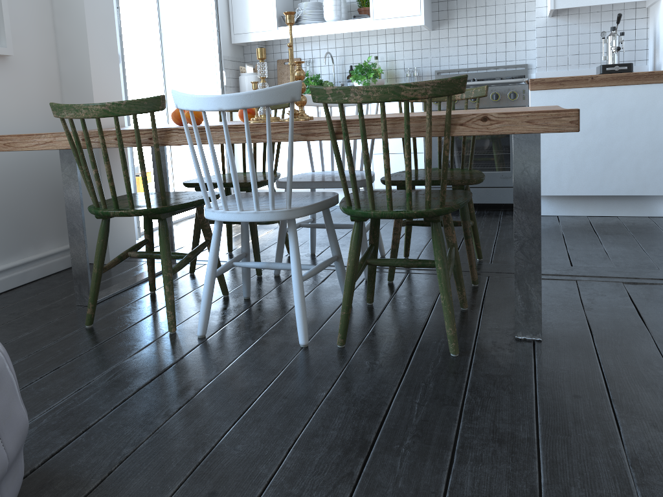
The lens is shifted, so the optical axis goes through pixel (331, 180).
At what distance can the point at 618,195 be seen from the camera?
3479 millimetres

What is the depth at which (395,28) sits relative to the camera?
15.1 feet

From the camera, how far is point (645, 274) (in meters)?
2.37

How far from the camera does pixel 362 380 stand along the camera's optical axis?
158 cm

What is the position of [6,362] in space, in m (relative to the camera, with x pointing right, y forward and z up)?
(-0.62, 1.09, -0.35)

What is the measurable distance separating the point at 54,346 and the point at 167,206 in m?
0.60

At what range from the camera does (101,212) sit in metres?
1.99

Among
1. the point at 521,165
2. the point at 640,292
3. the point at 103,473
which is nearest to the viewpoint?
the point at 103,473

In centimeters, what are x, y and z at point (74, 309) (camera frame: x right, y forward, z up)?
(-105, 232, -52)

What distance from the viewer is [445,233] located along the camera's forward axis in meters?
2.01

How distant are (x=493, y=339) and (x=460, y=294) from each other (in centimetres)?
27

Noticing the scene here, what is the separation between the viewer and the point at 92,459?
1277mm

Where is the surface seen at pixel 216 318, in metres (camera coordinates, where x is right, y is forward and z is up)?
(-0.43, 2.12, -0.51)

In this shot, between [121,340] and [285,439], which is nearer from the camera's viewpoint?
[285,439]

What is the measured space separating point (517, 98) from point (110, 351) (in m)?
2.93

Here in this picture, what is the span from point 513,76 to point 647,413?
2.80 meters

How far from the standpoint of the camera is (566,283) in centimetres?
232

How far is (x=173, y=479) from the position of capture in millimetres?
1188

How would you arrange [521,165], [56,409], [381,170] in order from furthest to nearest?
[381,170]
[521,165]
[56,409]

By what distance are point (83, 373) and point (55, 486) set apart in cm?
55

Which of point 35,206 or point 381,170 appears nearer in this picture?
point 35,206

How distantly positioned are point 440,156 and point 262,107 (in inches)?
35.6

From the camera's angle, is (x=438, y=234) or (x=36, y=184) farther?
(x=36, y=184)
